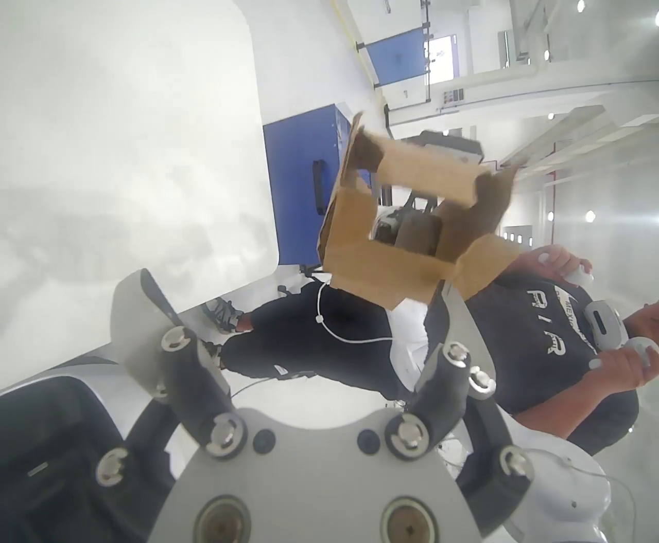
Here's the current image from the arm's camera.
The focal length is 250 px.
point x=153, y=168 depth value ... 340 mm
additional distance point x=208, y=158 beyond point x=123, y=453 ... 365 mm
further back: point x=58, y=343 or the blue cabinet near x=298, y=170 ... the blue cabinet near x=298, y=170
